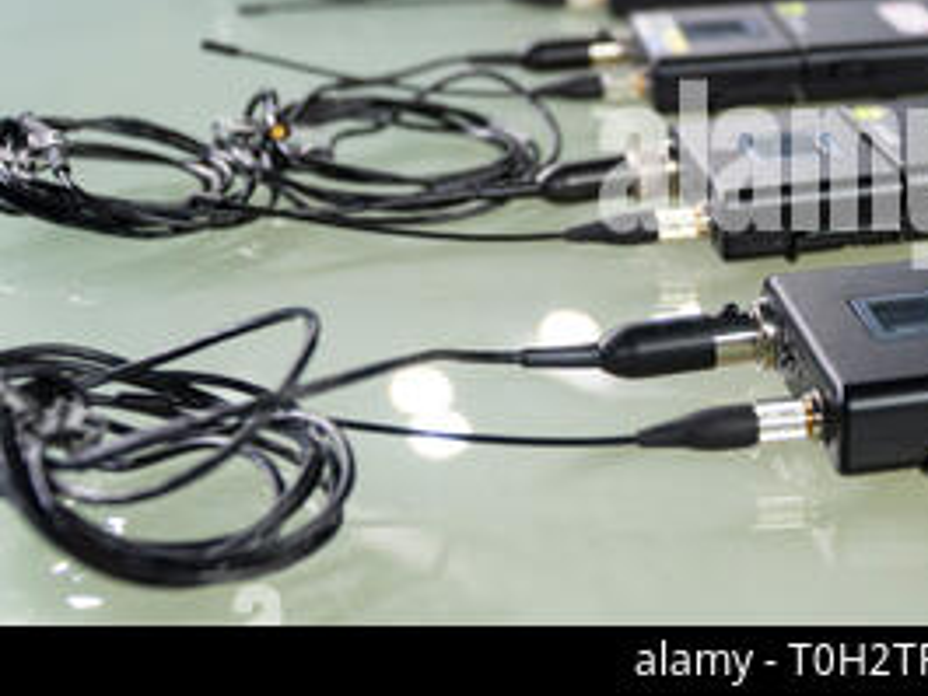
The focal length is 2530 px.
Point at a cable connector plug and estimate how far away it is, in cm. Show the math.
Position in the image: (737, 428)
Edges: (635, 438), (817, 417)
Apparent size = √((817 - 635)² + (438 - 417)²) = 183 px
Actual size ≈ 3.0 cm
Distance = focal length · actual size / apparent size = 2530 · 3.0 / 183 = 41.5 cm
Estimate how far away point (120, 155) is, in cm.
52.5
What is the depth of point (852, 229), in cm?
48.7
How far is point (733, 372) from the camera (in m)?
0.44
